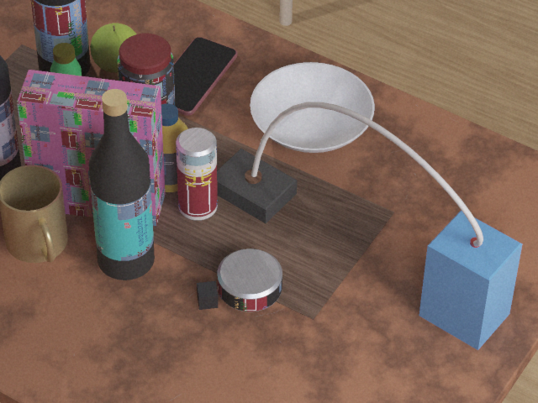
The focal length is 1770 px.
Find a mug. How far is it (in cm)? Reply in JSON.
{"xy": [39, 225], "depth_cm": 228.5}
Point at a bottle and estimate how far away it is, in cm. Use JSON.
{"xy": [121, 196], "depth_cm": 221.2}
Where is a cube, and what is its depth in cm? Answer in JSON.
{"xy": [207, 295], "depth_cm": 228.8}
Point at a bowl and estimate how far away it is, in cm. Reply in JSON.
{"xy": [312, 122], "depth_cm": 253.0}
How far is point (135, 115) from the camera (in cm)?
224.5
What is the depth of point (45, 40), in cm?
252.4
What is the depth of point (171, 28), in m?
2.664
